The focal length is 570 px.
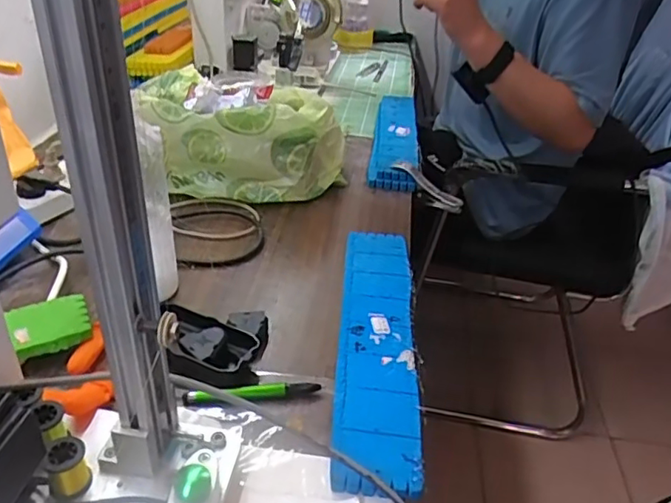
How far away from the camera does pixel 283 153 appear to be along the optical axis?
0.757 meters

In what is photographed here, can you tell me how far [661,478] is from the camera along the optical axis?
1238 mm

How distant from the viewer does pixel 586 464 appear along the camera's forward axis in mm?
1259

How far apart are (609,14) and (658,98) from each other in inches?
10.48

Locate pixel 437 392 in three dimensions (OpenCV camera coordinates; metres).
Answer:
(0.273, 0.378, 1.556)

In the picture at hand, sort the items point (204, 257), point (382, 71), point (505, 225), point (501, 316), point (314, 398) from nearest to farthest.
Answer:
point (314, 398) → point (204, 257) → point (505, 225) → point (382, 71) → point (501, 316)

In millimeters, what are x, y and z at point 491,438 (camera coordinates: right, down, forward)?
(343, 411, 1280)

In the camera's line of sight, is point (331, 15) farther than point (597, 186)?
Yes

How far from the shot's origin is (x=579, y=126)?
0.971 m

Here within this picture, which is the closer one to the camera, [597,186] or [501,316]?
[597,186]

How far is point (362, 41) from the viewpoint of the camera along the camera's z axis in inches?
54.93

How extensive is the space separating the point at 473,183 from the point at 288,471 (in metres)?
0.722

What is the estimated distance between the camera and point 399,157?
86.3 centimetres

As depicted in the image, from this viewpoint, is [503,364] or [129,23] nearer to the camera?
[129,23]

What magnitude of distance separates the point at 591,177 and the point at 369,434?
70.9 centimetres

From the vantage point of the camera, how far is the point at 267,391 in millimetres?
487

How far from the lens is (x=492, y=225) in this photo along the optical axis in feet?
3.603

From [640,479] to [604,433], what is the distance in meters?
0.109

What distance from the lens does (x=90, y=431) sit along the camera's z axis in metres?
0.432

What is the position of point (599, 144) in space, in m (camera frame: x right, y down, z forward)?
(0.487, -0.198, 1.081)

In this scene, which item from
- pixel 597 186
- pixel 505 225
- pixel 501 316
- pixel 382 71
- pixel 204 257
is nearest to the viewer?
pixel 204 257

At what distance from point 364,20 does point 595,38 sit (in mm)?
657

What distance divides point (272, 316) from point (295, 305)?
36 mm
